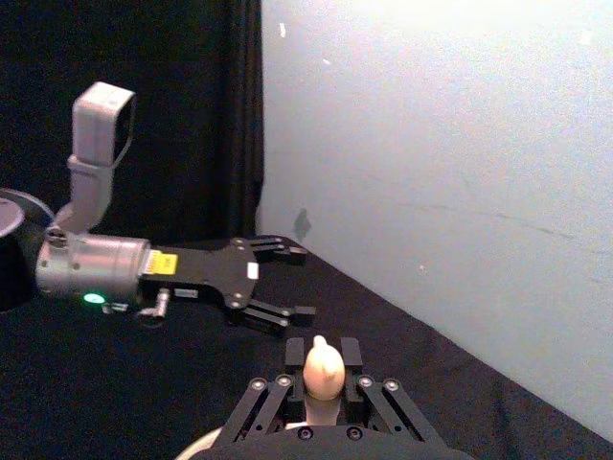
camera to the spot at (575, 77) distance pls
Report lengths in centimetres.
about 35.5 centimetres
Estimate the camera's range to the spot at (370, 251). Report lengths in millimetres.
about 639 millimetres
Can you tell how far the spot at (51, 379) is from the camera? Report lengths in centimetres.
about 37.4 centimetres
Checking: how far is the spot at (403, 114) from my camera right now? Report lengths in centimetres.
about 54.3 centimetres
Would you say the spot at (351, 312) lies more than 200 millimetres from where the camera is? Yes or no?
yes
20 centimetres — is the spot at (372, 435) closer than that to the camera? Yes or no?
yes
